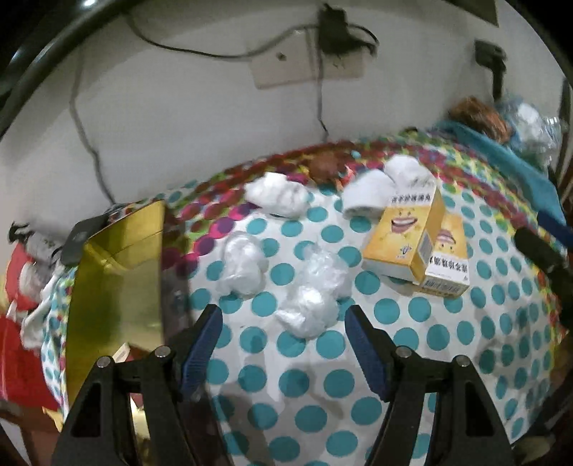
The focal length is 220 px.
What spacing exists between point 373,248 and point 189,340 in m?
0.156

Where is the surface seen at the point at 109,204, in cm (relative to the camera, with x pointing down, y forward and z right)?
(-8.1, 31.6, -32.9)

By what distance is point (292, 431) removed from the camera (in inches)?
4.92

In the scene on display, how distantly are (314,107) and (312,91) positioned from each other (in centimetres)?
2.9

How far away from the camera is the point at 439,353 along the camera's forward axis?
13.6cm

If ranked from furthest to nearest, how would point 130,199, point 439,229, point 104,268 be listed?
point 130,199 > point 104,268 > point 439,229

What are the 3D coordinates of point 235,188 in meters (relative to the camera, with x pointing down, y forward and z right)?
(-0.083, 0.300, -0.068)

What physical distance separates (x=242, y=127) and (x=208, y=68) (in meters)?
0.109

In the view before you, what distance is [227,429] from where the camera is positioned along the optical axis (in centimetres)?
12.9

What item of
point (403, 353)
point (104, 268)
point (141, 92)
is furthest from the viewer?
point (104, 268)

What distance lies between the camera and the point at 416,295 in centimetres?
17.2

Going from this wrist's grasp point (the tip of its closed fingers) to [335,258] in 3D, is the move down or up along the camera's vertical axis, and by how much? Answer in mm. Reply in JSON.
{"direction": "up", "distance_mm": 26}

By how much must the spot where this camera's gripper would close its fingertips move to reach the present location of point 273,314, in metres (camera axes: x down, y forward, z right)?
(0.024, 0.056, -0.008)

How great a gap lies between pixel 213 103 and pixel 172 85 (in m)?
0.068

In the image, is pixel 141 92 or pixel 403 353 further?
pixel 141 92

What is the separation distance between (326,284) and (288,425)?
0.384ft

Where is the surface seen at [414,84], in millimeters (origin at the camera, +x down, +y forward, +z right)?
(-299, 264, 242)

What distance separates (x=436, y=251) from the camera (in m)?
0.161

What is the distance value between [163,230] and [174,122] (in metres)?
0.178

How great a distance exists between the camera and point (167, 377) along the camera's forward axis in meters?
0.061

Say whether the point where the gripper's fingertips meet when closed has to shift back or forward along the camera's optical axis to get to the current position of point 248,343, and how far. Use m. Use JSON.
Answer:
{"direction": "forward", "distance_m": 0.044}

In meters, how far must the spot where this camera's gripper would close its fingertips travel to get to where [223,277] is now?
0.073

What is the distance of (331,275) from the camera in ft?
0.538

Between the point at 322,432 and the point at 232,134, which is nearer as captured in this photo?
the point at 322,432

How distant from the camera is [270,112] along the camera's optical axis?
0.283m

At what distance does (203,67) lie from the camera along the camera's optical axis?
0.670 ft

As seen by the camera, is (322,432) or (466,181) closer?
(322,432)
